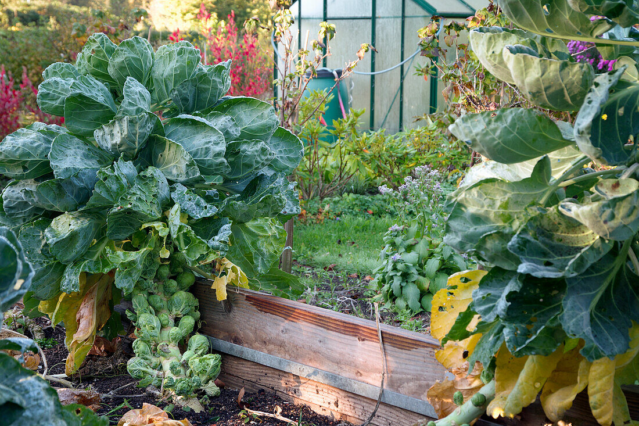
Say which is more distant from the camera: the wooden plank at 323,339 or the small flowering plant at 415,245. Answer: The small flowering plant
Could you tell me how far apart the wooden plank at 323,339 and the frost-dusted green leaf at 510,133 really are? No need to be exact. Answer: Approx. 0.8m
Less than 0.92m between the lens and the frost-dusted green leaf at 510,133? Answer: No
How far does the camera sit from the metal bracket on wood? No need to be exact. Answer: Approx. 1.9m
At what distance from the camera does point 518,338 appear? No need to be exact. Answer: Approx. 1.5m
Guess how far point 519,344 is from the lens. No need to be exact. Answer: Approx. 1.5m
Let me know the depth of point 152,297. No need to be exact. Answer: Approx. 2.0m
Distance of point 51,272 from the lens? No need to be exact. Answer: Approx. 1.9m
